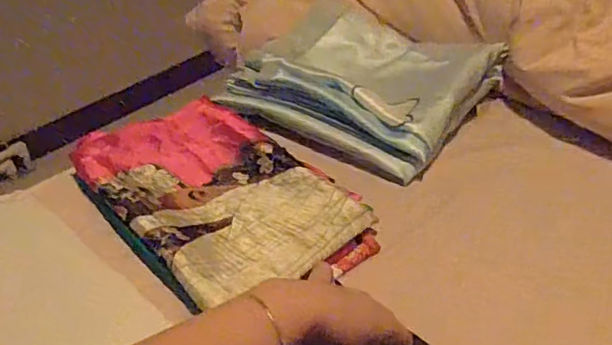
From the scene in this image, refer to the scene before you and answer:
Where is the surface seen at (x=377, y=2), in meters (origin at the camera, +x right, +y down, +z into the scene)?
(0.111, -0.268, 0.882)

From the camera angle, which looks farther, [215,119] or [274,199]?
[215,119]

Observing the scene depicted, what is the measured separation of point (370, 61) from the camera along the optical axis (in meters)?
0.81

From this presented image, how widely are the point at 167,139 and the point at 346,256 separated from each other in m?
0.27

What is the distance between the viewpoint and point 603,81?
2.218 feet

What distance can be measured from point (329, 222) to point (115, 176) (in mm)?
244

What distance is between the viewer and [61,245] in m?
0.50

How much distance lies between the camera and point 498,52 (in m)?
0.75

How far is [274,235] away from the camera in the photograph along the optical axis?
1.772 feet

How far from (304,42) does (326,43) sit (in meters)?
0.03

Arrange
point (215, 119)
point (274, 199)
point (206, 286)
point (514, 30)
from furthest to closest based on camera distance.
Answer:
1. point (514, 30)
2. point (215, 119)
3. point (274, 199)
4. point (206, 286)

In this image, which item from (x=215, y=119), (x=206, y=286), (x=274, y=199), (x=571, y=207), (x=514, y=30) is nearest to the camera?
(x=206, y=286)

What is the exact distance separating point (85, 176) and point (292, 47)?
38.2cm

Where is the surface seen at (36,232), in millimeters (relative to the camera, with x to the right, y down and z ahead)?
(-256, 57, 498)

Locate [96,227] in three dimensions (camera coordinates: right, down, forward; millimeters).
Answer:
(-221, 58, 557)

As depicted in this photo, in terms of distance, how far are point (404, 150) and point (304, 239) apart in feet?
0.60

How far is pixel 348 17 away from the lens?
2.869ft

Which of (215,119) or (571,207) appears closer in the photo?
(215,119)

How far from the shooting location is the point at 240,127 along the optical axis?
667mm

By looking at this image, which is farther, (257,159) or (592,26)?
(592,26)

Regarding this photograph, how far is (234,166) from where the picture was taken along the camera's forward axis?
25.02 inches

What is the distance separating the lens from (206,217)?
568 millimetres

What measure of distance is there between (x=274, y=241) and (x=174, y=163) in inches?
7.28
